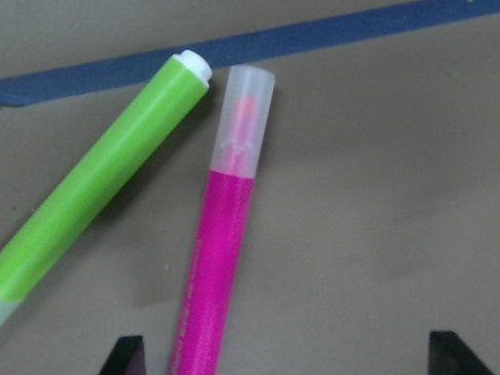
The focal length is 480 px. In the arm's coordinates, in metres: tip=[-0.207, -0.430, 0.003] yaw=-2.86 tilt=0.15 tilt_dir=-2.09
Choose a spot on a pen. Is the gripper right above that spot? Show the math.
Pen: pixel (197, 343)
Where the gripper would land: (277, 334)
Gap right in the picture: about -0.029 m
Gap up in the picture: about 0.001 m
Picture right, in the arm's axes = (cos(yaw), sin(yaw)) = (cos(-2.86), sin(-2.86)) = (-0.961, -0.278)
Picture up, in the arm's axes = (-sin(yaw), cos(yaw)) = (0.278, -0.961)
Move = gap right * picture right + gap up * picture up = -0.029 * (-0.961, -0.278) + 0.001 * (0.278, -0.961) = (0.028, 0.007) m
Target = tip + move = (-0.207, -0.430) + (0.028, 0.007) = (-0.179, -0.423) m
Length of the move = sqrt(0.028^2 + 0.007^2) = 0.029 m
Lined up (within 0.02 m)? 0.029 >= 0.02, so no
